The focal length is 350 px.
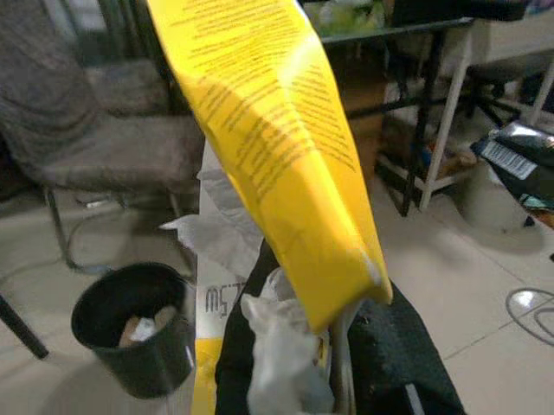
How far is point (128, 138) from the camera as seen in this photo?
104.6 cm

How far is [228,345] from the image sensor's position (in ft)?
0.256

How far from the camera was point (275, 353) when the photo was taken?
7.1cm

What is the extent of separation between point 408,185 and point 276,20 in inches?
49.60

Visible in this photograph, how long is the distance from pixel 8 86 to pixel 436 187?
135.0cm

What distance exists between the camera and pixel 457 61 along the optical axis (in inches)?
41.93

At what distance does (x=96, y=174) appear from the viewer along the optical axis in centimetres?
91.3

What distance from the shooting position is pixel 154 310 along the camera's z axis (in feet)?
3.064

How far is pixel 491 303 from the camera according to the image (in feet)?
3.334

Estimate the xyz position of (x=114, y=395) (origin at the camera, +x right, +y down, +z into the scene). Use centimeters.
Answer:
(-40.6, 46.0, 85.8)

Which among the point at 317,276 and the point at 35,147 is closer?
the point at 317,276

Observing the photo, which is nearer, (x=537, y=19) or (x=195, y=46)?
(x=195, y=46)

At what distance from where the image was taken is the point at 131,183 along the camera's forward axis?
0.908 meters

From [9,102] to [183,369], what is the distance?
79.2 cm

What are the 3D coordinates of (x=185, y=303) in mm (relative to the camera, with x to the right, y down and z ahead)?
(-220, 221, 815)

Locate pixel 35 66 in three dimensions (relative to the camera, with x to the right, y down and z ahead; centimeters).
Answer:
(-66.9, -38.5, 95.6)

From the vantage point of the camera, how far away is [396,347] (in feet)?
0.215

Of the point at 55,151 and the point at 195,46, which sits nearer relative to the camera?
the point at 195,46

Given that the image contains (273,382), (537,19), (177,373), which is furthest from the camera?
(537,19)

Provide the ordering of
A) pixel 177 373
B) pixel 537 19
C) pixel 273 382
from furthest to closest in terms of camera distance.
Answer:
pixel 537 19 → pixel 177 373 → pixel 273 382

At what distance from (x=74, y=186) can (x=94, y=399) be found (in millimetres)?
539

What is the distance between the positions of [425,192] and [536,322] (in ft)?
1.737

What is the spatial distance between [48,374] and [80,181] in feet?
1.642
